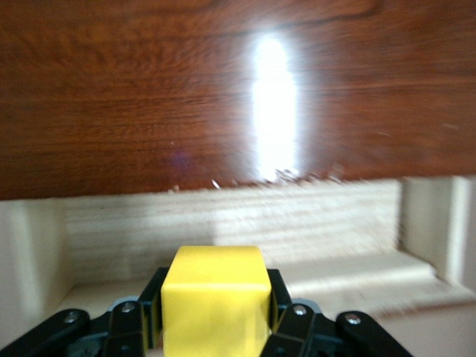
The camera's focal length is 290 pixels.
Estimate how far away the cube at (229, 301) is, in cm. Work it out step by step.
Physical size ≈ 5.0 cm
Edge pixels: (161, 301), (276, 301)
Size in pixels = 276 − 161 = 115 px
Depth = focal length × physical size / size in pixels = 290 × 5.0 / 115 = 12.6 cm
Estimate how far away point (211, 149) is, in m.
0.151
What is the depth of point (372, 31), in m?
0.158
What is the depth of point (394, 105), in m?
0.165
